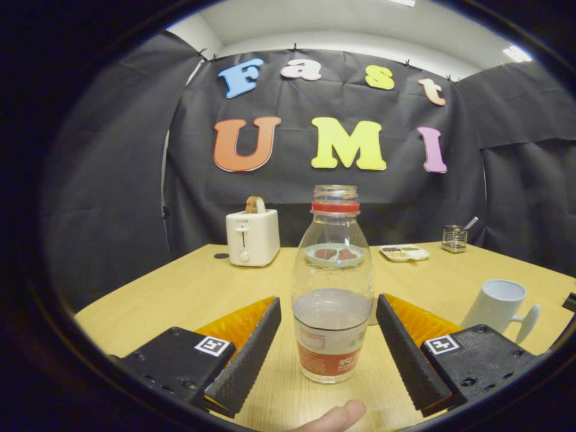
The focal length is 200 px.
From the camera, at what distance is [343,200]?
12.7 centimetres

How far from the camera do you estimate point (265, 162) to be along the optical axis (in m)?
0.813

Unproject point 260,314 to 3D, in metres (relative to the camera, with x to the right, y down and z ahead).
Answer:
(-0.022, 0.075, 0.118)

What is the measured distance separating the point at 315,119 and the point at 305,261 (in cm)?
87.0

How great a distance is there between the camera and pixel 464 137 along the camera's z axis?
2.404 feet

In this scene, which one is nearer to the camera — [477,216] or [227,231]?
[227,231]

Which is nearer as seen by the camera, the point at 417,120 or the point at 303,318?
the point at 303,318

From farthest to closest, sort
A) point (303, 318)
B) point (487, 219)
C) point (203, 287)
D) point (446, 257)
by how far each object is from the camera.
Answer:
point (487, 219)
point (446, 257)
point (203, 287)
point (303, 318)

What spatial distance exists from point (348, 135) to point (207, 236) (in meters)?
0.823

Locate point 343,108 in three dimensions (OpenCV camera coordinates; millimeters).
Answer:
(236, -604, 791)

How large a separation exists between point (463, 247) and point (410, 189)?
1.300ft

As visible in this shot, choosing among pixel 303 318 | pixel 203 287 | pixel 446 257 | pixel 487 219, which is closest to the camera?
pixel 303 318

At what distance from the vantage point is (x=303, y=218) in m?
0.799

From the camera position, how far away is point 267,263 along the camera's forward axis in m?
0.518

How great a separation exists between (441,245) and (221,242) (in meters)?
0.954

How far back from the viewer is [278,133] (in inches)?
31.86

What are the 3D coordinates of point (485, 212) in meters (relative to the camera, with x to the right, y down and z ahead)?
(1.140, -0.042, 0.719)

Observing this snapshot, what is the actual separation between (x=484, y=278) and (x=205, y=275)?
2.315 feet

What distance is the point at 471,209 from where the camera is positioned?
2.424 feet

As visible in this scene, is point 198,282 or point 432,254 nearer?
point 198,282

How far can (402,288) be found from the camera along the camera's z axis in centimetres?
32.1

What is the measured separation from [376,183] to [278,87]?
0.754 m

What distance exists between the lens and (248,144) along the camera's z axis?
2.683 feet
